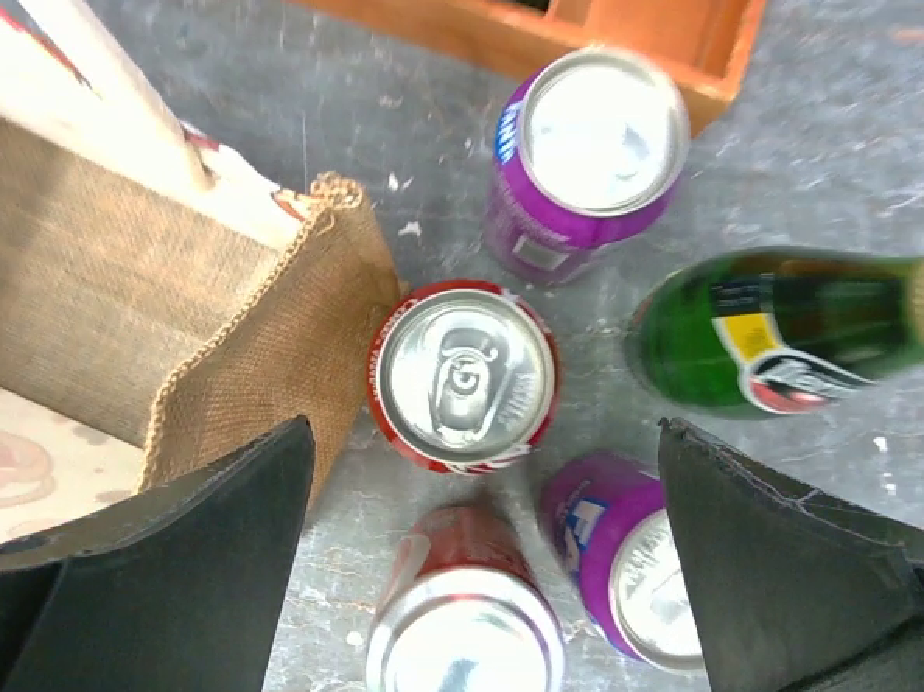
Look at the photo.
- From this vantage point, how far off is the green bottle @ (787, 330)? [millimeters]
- 179 millimeters.
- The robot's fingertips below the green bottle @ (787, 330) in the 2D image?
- Yes.
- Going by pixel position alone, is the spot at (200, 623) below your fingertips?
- Yes.
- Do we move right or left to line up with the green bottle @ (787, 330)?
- Right.
